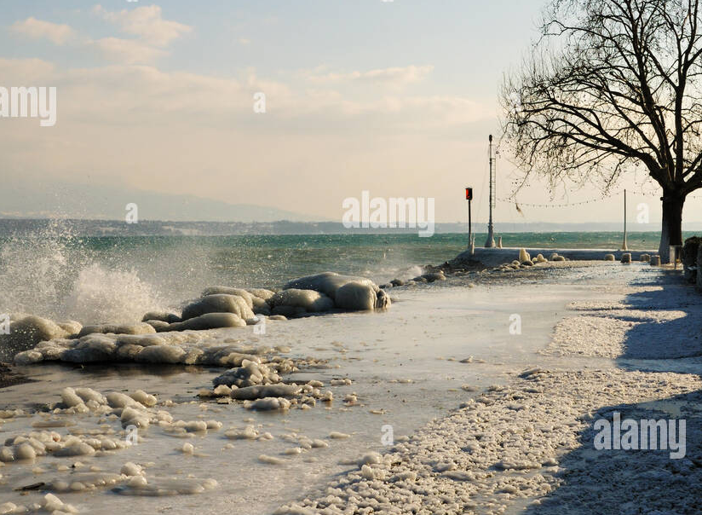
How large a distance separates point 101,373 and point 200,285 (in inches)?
813

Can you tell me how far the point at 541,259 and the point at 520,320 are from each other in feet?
70.5

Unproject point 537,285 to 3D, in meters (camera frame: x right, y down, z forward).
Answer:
(5.79, 0.87, 23.64)

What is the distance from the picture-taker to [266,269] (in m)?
43.9

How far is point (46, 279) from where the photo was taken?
2313cm

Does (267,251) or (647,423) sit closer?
(647,423)

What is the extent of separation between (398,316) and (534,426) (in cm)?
1012

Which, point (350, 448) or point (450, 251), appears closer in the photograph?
point (350, 448)

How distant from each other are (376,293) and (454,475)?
1374cm

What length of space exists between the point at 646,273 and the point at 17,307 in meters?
20.1

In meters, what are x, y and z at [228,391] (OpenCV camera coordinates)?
(-1.41, 1.55, 8.97)

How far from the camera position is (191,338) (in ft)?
44.1

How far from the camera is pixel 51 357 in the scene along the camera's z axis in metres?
12.4

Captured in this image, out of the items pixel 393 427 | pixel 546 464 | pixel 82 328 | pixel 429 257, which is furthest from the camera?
pixel 429 257

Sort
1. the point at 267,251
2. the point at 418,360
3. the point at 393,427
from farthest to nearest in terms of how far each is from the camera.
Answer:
the point at 267,251 > the point at 418,360 > the point at 393,427

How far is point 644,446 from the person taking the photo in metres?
5.95

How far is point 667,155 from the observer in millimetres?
30089

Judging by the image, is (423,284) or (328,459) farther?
(423,284)

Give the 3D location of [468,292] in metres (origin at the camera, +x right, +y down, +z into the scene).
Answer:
(3.39, 0.99, 21.90)

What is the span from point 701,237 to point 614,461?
22143 mm

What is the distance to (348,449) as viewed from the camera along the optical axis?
631 centimetres

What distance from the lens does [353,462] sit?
5895 millimetres

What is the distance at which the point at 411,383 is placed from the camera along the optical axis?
9.08 metres
